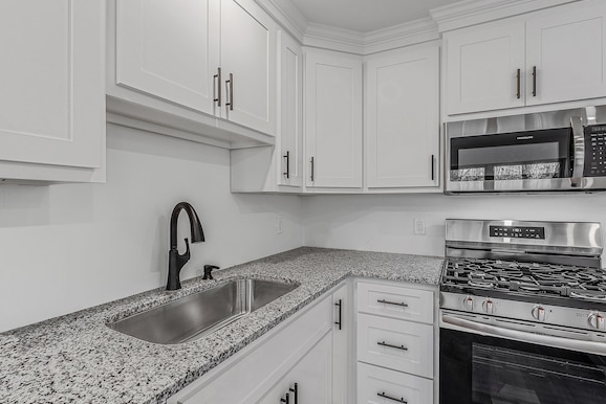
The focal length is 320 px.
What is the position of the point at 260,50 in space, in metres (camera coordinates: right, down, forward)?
(-0.21, -0.76, 1.64)

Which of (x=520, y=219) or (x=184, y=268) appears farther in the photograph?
(x=520, y=219)

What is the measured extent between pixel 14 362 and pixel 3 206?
0.46m

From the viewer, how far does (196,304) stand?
1.45 meters

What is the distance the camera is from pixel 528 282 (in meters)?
1.49

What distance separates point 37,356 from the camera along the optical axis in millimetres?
824

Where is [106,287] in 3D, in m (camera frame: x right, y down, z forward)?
(-0.75, 0.33, 1.25)

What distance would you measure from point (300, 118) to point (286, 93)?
18 centimetres

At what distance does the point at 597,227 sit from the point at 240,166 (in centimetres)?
205

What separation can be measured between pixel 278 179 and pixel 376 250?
3.47 feet

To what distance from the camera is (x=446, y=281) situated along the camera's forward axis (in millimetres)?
1550

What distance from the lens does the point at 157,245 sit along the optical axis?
57.4 inches

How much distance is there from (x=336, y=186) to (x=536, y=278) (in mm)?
1208

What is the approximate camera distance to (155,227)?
1.45 m

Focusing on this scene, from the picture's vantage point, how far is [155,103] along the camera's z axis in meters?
1.11

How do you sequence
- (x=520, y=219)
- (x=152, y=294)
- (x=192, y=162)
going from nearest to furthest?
(x=152, y=294) → (x=192, y=162) → (x=520, y=219)

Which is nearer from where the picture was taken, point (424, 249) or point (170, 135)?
point (170, 135)

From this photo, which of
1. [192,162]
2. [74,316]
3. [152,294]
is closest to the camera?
[74,316]

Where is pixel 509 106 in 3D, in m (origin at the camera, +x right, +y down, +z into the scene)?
(1.13, -0.52, 1.72)

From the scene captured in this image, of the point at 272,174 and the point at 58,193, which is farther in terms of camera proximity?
the point at 272,174

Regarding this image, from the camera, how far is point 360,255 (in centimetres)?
227

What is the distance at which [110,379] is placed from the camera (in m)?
0.71

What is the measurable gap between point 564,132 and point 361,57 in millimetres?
1283
